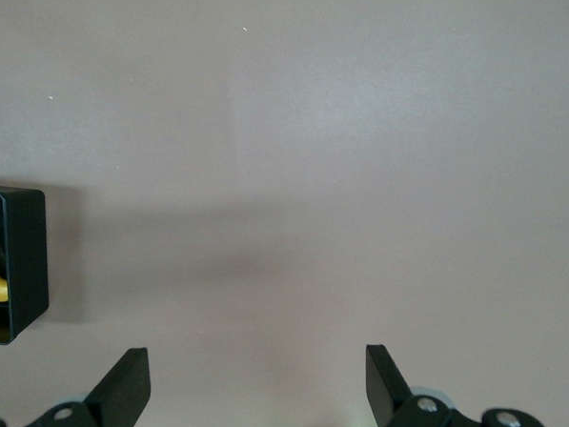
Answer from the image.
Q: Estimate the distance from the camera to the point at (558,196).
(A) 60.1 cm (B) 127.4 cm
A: A
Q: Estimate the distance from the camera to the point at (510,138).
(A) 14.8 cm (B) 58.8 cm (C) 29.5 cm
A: B
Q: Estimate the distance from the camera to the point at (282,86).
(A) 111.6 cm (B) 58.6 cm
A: B
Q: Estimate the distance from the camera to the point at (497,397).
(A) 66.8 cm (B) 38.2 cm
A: A
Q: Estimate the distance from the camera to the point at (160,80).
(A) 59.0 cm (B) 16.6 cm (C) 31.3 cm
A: A
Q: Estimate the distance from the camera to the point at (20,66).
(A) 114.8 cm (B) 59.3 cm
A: B
